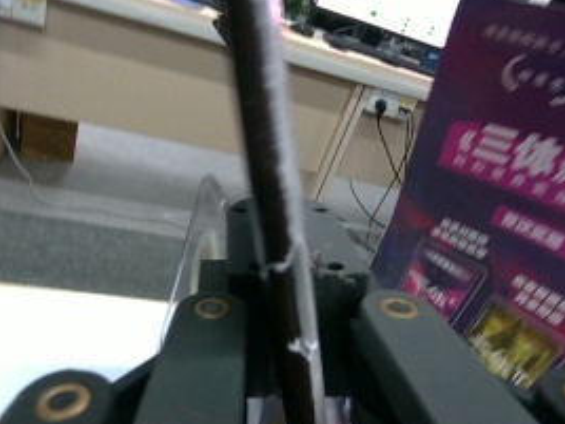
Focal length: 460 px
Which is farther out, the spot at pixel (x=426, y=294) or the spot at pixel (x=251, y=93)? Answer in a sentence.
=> Measured from the camera, the farther of the spot at pixel (x=426, y=294) and the spot at pixel (x=251, y=93) is the spot at pixel (x=426, y=294).
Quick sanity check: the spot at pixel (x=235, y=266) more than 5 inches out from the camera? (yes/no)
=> no
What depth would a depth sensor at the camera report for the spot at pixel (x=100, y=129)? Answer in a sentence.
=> The spot at pixel (x=100, y=129) appears at a camera distance of 83.6 inches.
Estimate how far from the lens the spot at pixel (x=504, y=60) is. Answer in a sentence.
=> The distance from the camera to the spot at pixel (x=504, y=60) is 8.1 inches.
